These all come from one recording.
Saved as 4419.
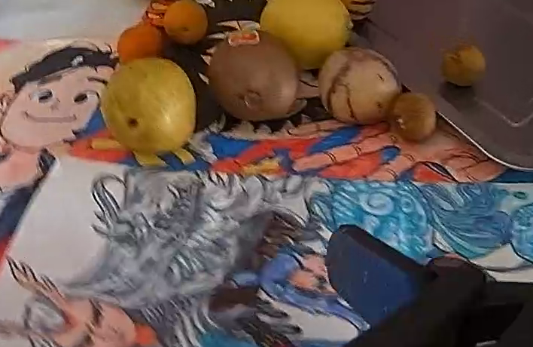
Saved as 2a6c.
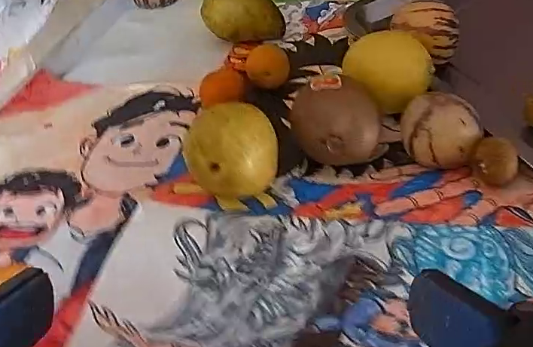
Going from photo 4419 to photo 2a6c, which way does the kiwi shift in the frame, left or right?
right

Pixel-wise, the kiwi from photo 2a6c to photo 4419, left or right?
left

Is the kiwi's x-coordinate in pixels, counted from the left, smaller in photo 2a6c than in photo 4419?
no

